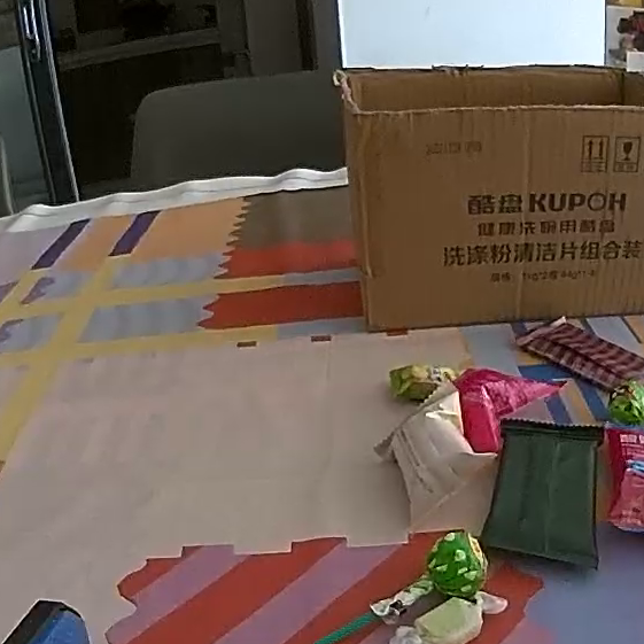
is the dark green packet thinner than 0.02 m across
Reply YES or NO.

NO

